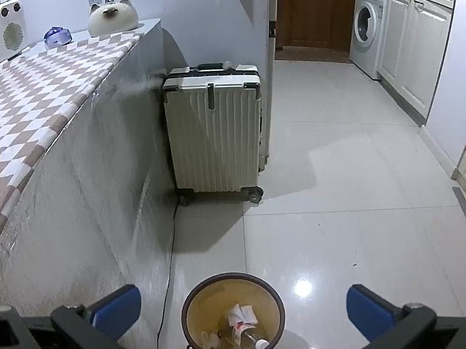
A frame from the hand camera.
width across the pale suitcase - 343 millimeters.
